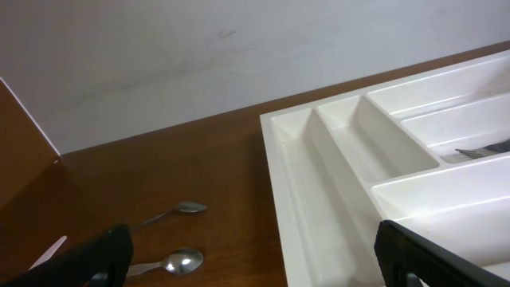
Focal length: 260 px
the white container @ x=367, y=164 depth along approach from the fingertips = 24 cm
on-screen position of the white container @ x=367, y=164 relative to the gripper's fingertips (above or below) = above
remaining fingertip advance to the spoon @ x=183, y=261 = 12 cm
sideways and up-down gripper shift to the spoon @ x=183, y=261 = left: 8 cm / down: 17 cm
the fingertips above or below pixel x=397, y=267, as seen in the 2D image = above
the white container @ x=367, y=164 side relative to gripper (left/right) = right
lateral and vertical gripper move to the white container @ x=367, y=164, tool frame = right: 16 cm / down: 11 cm
